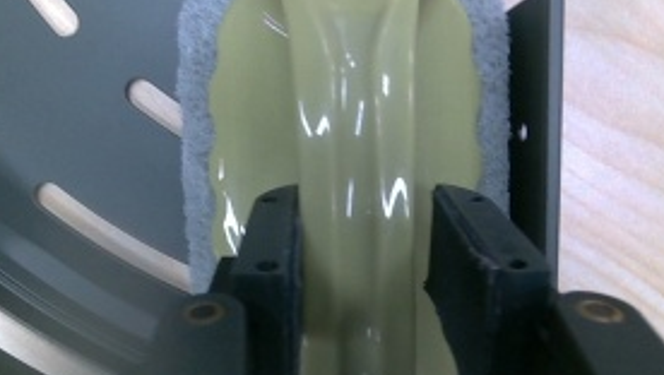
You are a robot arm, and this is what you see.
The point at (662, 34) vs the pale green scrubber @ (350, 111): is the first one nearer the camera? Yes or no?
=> No.
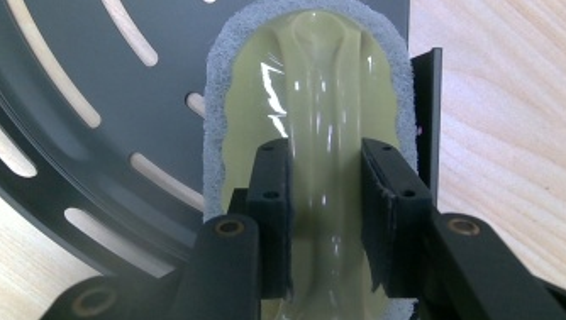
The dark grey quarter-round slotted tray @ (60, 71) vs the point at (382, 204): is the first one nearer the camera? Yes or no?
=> No.
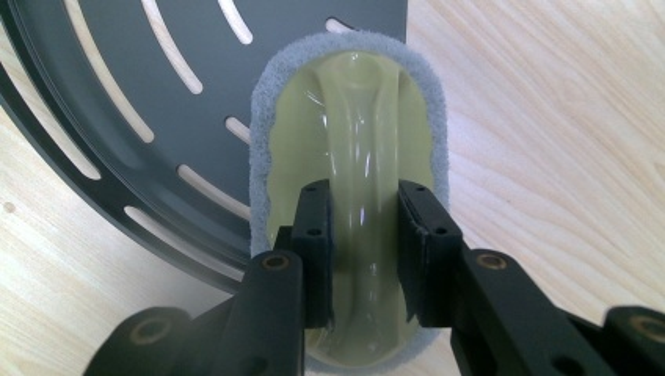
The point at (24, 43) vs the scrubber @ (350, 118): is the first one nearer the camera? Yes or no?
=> No.
